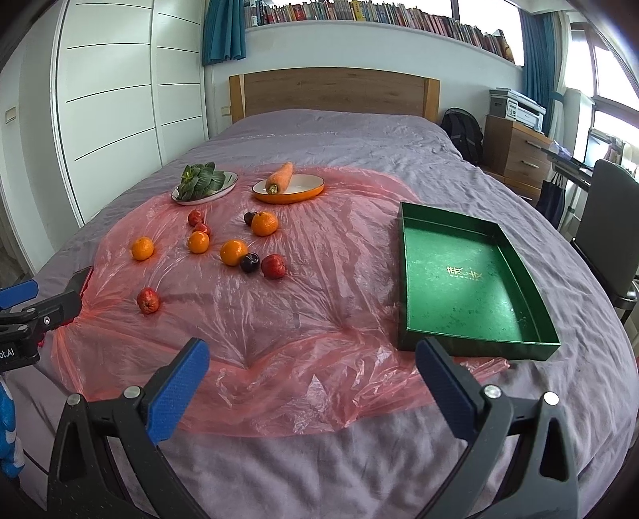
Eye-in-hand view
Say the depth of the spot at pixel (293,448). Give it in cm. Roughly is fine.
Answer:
about 16 cm
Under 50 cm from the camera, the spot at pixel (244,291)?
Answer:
yes
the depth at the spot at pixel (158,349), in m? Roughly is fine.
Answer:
about 0.23 m
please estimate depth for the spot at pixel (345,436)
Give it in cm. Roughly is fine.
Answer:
about 17 cm
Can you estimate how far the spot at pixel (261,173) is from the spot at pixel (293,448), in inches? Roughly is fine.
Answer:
about 26 in
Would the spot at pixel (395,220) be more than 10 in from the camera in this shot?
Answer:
yes
